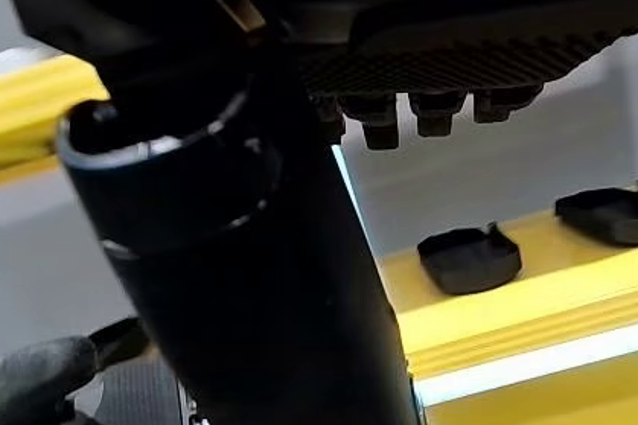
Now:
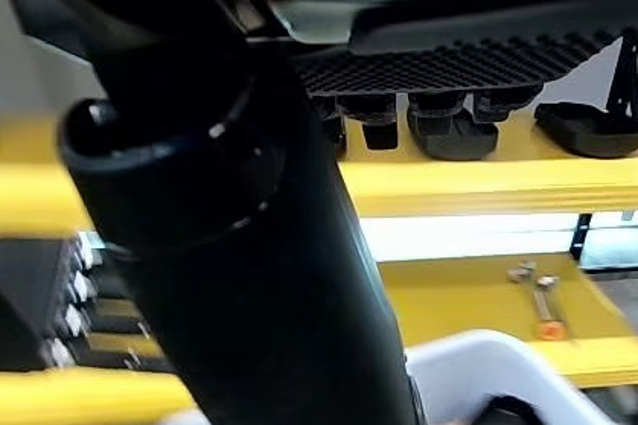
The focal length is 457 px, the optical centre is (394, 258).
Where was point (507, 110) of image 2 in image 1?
on the gripper
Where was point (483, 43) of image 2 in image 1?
on the gripper
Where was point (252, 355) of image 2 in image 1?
on the gripper
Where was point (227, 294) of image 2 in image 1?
on the gripper
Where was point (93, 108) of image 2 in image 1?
on the gripper
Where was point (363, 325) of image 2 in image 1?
on the gripper
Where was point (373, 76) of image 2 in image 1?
on the gripper
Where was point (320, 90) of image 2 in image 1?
on the gripper
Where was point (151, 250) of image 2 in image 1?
on the gripper
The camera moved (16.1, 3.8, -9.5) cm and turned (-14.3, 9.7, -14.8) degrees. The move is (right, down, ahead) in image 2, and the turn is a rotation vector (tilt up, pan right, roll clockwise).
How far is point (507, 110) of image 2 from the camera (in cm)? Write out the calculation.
In image 1: it moves with the camera, so can't triangulate
Estimated depth ≈ 11.0 cm
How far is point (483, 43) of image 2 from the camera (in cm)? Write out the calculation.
In image 1: it moves with the camera, so can't triangulate
Estimated depth ≈ 6.0 cm
